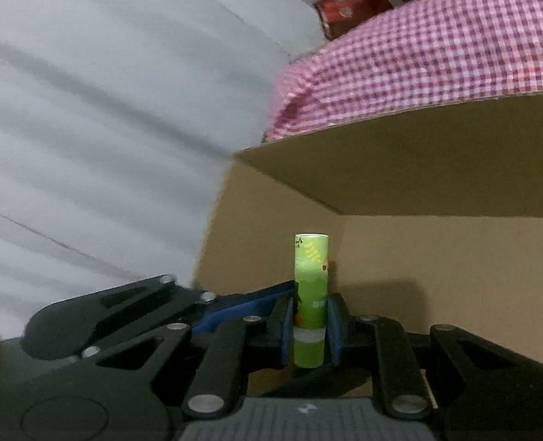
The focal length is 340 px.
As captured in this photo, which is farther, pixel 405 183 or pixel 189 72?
pixel 189 72

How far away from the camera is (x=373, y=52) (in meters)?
0.261

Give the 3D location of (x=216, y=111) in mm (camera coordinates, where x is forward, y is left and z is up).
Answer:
(1251, 207, 403)

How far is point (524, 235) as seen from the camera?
159mm

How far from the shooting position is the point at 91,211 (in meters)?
1.011

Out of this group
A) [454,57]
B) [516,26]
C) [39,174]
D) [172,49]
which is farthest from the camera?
[172,49]

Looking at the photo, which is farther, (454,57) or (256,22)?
(256,22)

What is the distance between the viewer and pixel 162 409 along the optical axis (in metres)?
0.056

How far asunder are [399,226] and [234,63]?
1.216m

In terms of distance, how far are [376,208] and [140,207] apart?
1.029m

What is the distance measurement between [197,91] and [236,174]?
3.625ft

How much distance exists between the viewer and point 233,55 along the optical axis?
125.2 centimetres

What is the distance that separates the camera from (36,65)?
0.848m

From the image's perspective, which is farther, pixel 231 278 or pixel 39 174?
pixel 39 174

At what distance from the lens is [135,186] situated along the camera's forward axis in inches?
43.79

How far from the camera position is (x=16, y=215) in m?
0.852

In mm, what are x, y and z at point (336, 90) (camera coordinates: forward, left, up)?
(294, -55, 116)

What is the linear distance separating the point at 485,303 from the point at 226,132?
121.2 centimetres

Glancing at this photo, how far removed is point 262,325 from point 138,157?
1.134 m

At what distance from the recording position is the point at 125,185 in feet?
3.573

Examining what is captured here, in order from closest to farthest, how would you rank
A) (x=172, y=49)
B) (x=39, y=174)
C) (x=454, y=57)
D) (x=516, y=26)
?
(x=516, y=26) → (x=454, y=57) → (x=39, y=174) → (x=172, y=49)

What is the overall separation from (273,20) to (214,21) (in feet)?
0.778

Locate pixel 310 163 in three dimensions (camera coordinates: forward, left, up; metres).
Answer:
(0.199, -0.022, 0.033)
